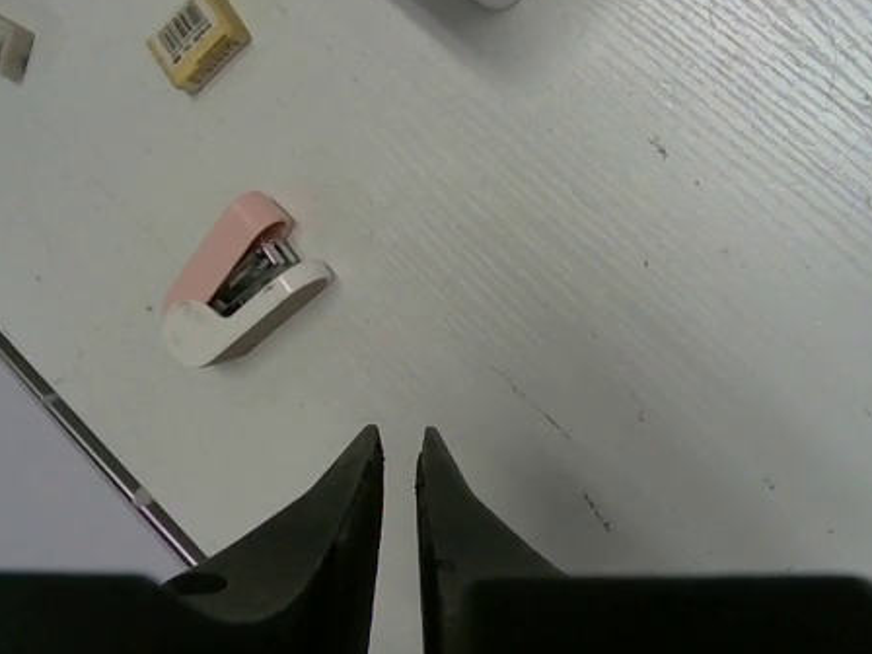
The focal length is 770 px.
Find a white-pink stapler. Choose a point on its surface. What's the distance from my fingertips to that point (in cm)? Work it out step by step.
Where the fingertips would meet: pixel (400, 443), depth ≈ 14.9 cm
White-pink stapler: pixel (244, 283), depth ≈ 28.0 cm
Ahead = object depth - fingertip depth = 28.0 - 14.9 = 13.1 cm
Right of the fingertips ≈ -6.3 cm
Down from the fingertips ≈ -4.4 cm
Total distance = sqrt(ahead^2 + right^2 + down^2) = sqrt(13.1^2 + (-6.3)^2 + (-4.4)^2) = 15.2 cm
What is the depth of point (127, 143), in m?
0.308
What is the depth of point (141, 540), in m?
0.343
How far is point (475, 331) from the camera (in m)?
0.274
